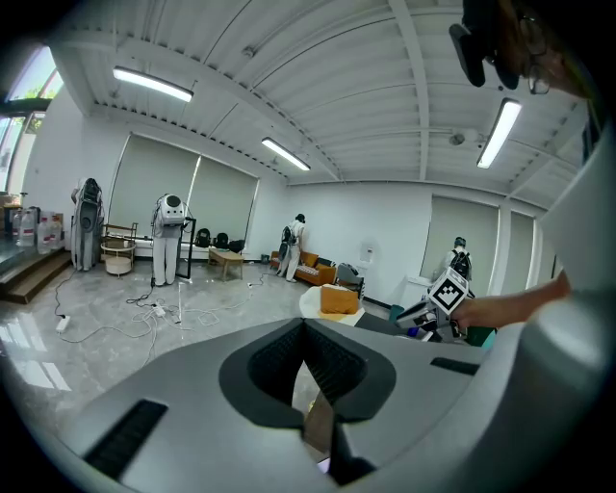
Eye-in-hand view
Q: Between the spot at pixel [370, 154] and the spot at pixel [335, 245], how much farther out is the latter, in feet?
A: about 4.0 feet
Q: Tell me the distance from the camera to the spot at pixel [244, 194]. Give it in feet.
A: about 12.8 feet
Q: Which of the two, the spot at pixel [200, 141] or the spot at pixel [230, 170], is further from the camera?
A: the spot at pixel [230, 170]
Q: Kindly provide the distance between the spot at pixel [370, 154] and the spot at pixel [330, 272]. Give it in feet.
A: about 8.6 feet
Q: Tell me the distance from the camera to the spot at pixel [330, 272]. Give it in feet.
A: about 10.8 feet
